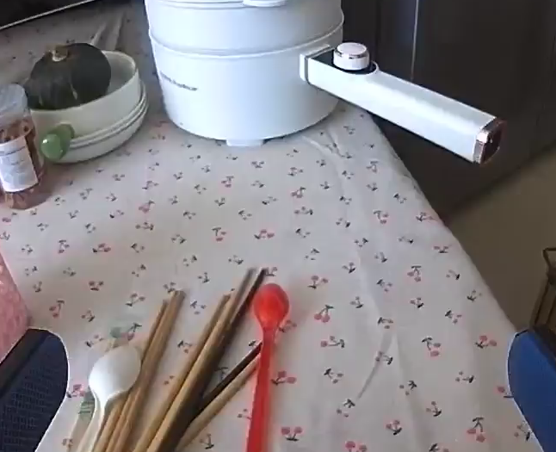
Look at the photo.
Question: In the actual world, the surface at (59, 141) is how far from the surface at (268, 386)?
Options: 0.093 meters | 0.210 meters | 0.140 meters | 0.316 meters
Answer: 0.316 meters

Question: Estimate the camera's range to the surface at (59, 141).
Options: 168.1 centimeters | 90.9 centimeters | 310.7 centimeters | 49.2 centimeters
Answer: 49.2 centimeters

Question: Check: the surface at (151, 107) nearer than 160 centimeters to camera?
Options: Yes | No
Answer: Yes

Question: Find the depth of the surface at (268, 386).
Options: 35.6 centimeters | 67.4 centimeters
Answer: 35.6 centimeters

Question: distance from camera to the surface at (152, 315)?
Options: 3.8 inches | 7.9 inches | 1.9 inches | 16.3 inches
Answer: 16.3 inches

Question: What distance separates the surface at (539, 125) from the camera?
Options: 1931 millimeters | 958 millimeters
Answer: 958 millimeters

